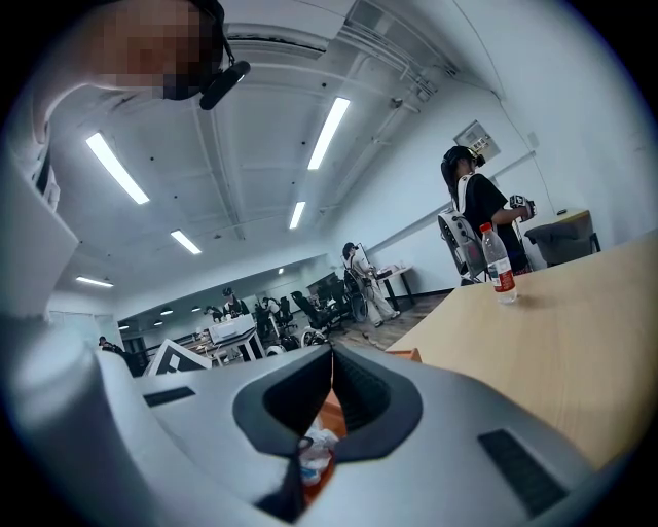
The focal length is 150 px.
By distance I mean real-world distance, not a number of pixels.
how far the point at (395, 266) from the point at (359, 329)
152.5 cm.
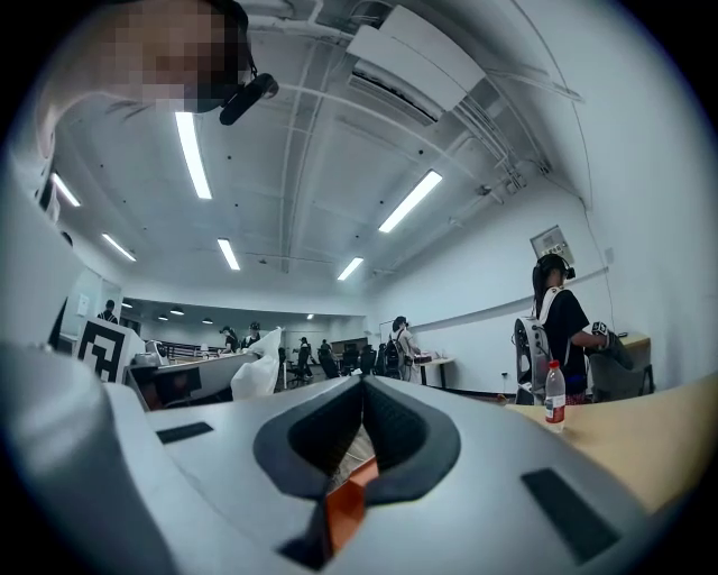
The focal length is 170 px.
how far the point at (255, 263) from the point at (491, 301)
588.4 cm.
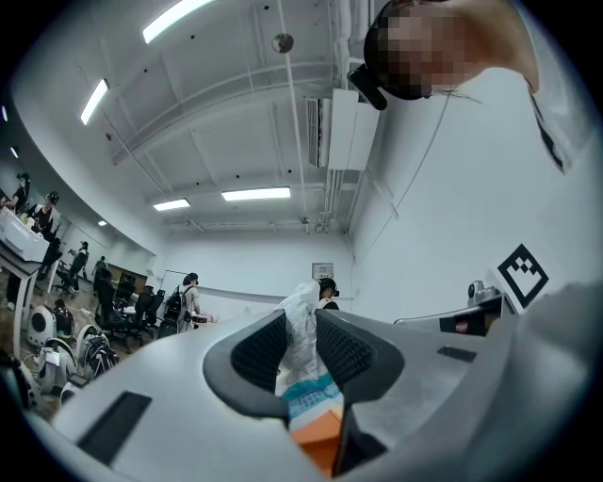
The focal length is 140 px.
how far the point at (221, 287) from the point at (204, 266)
80.1 cm.
